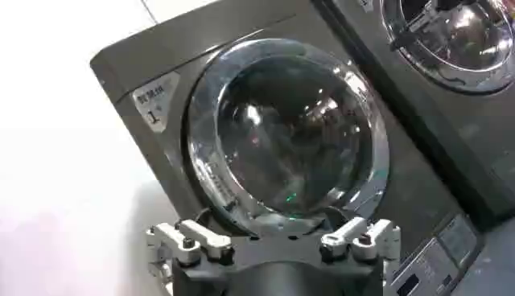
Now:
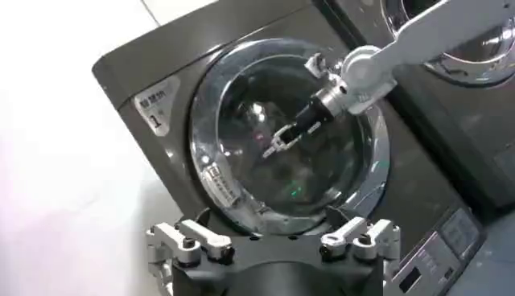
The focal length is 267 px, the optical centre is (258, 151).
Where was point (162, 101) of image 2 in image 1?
[161, 97]
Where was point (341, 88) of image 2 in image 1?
moved
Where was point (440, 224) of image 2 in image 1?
[438, 230]
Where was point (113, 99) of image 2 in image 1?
[111, 93]
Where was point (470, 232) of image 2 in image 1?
[468, 239]
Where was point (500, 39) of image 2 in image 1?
[496, 49]
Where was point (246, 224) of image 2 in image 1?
[245, 224]
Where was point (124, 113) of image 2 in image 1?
[121, 109]
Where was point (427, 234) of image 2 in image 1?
[425, 241]
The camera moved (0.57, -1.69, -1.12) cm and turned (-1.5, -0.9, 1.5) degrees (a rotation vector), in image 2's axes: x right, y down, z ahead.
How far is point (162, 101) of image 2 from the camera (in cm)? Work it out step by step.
In image 1: (161, 97)
Lens distortion: small
Corrected for the turn = (161, 97) rotated by (1.5, 0.9, -1.5) degrees = (164, 93)
Parallax in y = 93 − 101 = -8 px, too small to triangulate
Estimated depth ≈ 64.7 cm
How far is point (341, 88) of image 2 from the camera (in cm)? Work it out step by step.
In image 1: it moved, so can't triangulate
Estimated depth ≈ 50.8 cm
